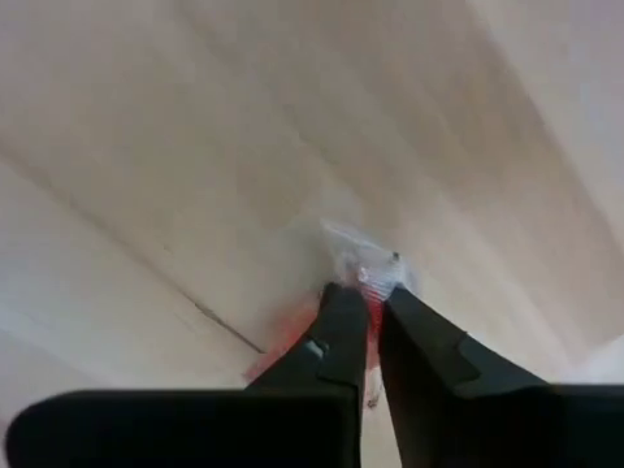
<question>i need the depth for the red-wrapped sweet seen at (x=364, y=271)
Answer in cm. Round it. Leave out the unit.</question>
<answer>11</answer>
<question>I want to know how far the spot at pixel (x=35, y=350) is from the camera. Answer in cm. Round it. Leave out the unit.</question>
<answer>12</answer>
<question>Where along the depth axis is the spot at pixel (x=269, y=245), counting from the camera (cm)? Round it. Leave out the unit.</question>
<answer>11</answer>
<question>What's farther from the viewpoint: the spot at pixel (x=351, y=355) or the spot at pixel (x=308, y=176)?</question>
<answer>spot at pixel (x=308, y=176)</answer>
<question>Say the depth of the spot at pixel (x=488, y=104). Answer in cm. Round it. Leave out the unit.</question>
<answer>9</answer>
